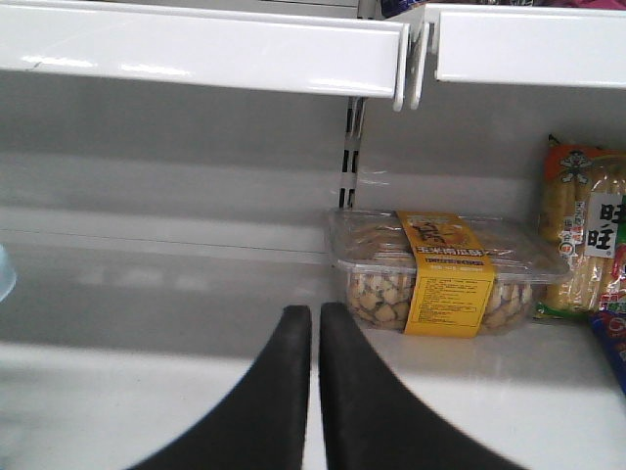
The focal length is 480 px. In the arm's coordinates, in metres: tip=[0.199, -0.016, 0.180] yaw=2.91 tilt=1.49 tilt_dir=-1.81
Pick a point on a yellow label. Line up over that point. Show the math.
Yellow label: at (455, 269)
Going straight down, the gripper lands at: (312, 339)
Error right in the picture ≈ 0.148 m
Error up in the picture ≈ 0.292 m
Picture right, in the arm's axes = (cos(yaw), sin(yaw)) = (cos(2.91), sin(2.91)) = (-0.973, 0.230)
Picture up, in the arm's axes = (-sin(yaw), cos(yaw)) = (-0.230, -0.973)
Move = error right · picture right + error up · picture up = 0.148 · (-0.973, 0.230) + 0.292 · (-0.230, -0.973) = (-0.211, -0.250) m
Goal = tip + move = (0.199, -0.016) + (-0.211, -0.250) = (-0.012, -0.266) m
Distance to move = √((-0.211)² + (-0.250)²) = 0.327 m
Lined up already (within 0.02 m)? 0.327 ≥ 0.02, so no
